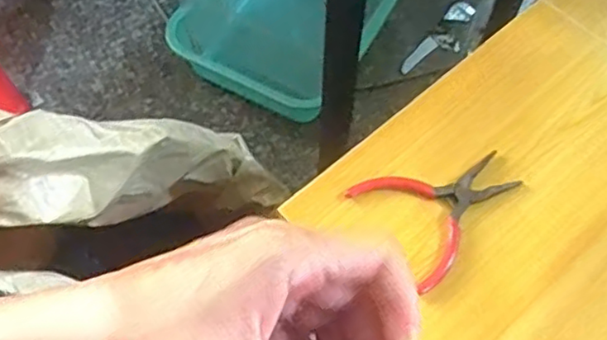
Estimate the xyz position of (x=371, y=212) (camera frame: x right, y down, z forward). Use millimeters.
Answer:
(48, 30, 448)

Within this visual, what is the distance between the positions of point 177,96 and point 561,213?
2.562ft

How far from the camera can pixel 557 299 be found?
0.422 metres

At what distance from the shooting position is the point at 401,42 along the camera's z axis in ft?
3.701

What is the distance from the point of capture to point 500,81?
498mm

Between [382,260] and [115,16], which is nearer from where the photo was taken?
[382,260]

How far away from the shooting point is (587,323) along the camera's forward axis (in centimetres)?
41.4

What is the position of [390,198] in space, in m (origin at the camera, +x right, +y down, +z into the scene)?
(0.062, 0.020, 0.452)

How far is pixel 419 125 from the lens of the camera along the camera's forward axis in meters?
0.478

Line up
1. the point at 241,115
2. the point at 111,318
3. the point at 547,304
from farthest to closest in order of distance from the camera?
the point at 241,115 > the point at 547,304 > the point at 111,318

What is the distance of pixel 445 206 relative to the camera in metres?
0.446

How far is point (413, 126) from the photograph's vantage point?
18.82 inches

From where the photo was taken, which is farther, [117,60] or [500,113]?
[117,60]

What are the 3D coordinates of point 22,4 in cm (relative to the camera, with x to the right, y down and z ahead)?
(-50.9, -30.0, 115.7)

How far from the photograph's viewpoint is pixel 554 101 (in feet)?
1.617

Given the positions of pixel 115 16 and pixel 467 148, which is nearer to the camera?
pixel 467 148

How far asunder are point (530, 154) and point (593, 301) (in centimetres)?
11.2

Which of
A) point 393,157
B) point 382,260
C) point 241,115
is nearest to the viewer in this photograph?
point 382,260

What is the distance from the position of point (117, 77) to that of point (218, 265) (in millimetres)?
947

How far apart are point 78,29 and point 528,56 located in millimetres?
869

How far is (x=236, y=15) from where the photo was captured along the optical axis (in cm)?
112.4

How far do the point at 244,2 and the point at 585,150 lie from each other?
79.4cm

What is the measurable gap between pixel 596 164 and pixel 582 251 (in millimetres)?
72
